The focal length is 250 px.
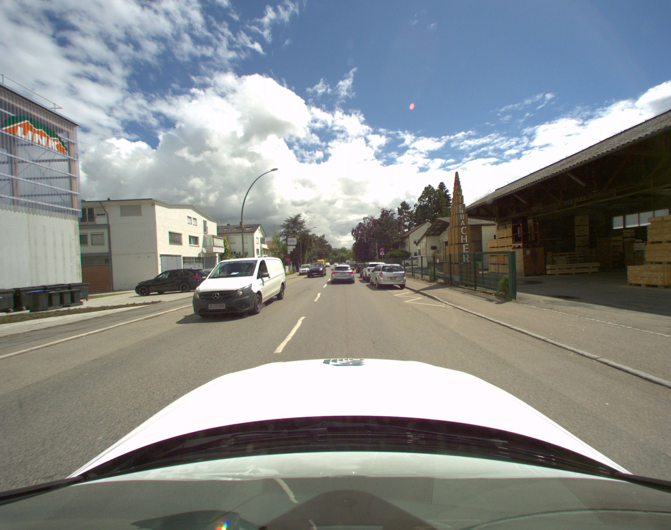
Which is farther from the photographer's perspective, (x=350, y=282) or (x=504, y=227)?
(x=504, y=227)

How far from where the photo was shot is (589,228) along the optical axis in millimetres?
21653

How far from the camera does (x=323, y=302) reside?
974cm

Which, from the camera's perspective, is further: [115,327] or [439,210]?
[439,210]

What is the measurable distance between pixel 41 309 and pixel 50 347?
11612 millimetres

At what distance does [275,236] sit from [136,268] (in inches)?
1458

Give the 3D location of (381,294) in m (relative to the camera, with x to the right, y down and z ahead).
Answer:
(1.98, 1.49, 12.17)

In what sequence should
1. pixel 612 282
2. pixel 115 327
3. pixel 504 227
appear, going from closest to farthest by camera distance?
pixel 115 327 → pixel 612 282 → pixel 504 227

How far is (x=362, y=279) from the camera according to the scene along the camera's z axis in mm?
23712

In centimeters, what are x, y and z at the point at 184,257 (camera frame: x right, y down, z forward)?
(-2133, -77, 3434)

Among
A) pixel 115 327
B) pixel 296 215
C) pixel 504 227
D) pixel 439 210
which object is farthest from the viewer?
pixel 439 210

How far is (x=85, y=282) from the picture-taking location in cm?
1743

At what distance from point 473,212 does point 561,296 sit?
15.4 m

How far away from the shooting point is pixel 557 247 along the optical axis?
22.6 meters

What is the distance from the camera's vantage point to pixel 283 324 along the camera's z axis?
651 centimetres

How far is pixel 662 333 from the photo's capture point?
15.2 feet

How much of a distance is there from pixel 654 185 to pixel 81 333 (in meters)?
21.9

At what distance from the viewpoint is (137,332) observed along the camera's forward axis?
6.35 meters

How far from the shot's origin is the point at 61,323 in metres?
7.85

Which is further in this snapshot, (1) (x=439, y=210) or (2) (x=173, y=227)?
(1) (x=439, y=210)

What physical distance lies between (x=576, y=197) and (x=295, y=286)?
59.8 ft

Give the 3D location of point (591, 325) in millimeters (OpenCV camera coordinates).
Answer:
(5414, 1314, 5409)

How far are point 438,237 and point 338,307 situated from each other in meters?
34.4
